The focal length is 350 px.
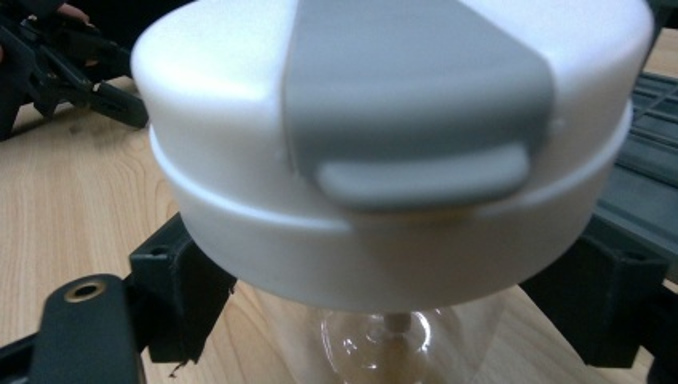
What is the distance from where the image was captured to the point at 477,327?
0.132m

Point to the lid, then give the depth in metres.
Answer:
(384,120), 0.038 metres

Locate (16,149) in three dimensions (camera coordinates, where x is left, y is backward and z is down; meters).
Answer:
(0.264, -0.284, -0.035)

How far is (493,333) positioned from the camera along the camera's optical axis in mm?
129

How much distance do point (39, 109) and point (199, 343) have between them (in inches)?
11.66

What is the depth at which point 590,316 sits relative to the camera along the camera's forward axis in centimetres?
6.9

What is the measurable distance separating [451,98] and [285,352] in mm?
122

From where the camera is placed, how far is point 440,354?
0.125 meters

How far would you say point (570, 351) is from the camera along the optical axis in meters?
0.122

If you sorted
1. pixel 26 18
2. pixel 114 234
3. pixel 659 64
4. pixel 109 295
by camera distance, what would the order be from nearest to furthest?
pixel 109 295, pixel 114 234, pixel 26 18, pixel 659 64

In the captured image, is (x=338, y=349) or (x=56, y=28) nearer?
(x=338, y=349)

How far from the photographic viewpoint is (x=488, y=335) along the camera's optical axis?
0.129m

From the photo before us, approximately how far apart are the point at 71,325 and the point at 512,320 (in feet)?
0.450

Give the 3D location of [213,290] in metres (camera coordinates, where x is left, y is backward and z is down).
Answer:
(0.029, -0.079, 0.023)

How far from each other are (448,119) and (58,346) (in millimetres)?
63

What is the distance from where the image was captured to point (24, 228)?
20.5cm

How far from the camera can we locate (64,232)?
0.198 meters

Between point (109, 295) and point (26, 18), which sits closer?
point (109, 295)
